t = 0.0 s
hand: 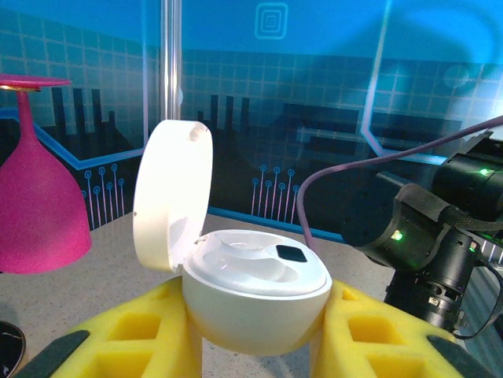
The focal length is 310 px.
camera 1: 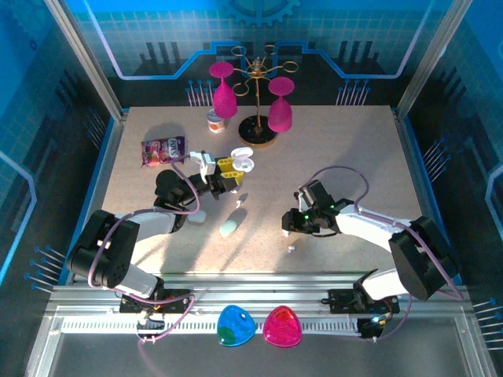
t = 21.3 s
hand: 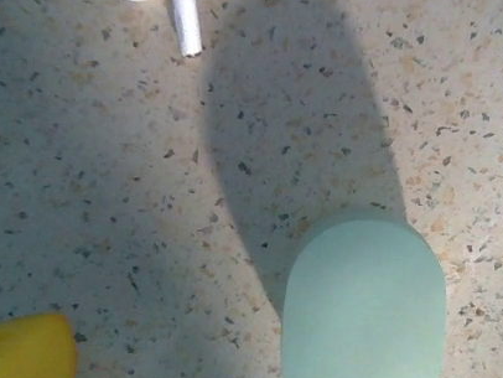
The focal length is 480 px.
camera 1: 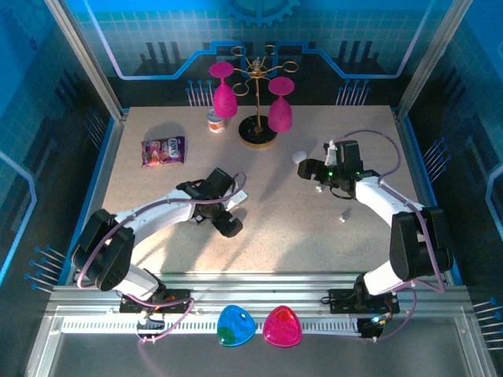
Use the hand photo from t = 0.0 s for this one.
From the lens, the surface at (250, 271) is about 8 cm away.
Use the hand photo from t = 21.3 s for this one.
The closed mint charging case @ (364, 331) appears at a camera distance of 12 cm.
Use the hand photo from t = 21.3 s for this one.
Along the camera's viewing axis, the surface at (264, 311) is 15 cm out.
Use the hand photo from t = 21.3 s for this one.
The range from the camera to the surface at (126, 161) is 14 cm.
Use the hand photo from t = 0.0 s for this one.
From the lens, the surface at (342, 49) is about 66 cm away.
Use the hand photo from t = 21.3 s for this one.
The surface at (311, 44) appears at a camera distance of 13 cm.
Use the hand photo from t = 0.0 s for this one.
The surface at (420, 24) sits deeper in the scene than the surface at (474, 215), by 35 cm.
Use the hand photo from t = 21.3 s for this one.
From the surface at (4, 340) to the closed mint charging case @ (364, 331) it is 8 cm.
